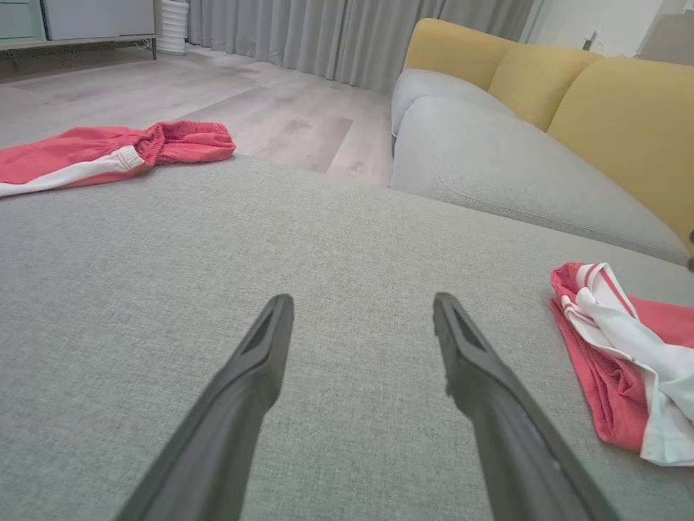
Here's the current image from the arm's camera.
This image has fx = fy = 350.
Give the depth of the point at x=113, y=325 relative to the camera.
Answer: Roughly 20.0 centimeters.
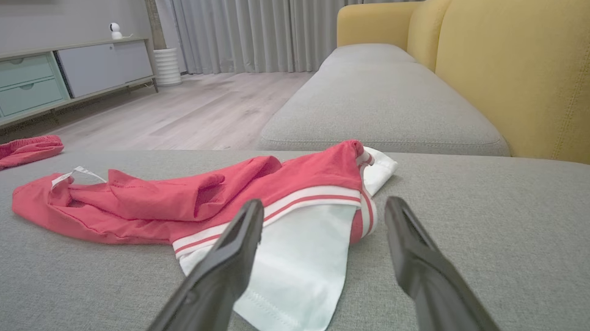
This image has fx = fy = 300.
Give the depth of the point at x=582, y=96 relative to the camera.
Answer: Roughly 44.7 centimeters.
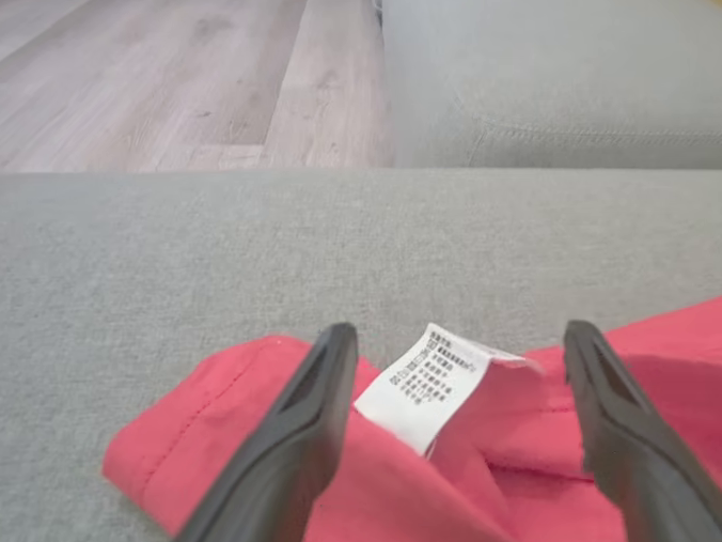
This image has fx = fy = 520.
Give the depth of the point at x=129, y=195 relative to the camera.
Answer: Roughly 30.9 centimeters.
